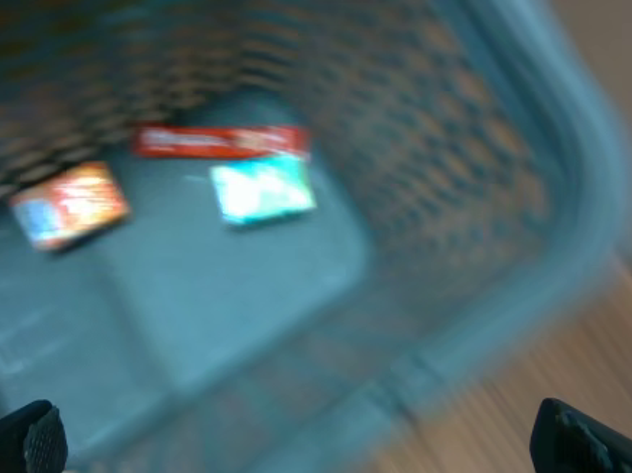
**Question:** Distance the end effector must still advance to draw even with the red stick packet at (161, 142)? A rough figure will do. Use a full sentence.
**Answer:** To be level with the red stick packet at (161, 142), the gripper must still advance 36cm.

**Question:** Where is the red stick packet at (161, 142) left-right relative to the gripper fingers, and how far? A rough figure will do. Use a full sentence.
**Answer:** The left/right displacement of the red stick packet at (161, 142) relative to the tool tip is 12cm to the left.

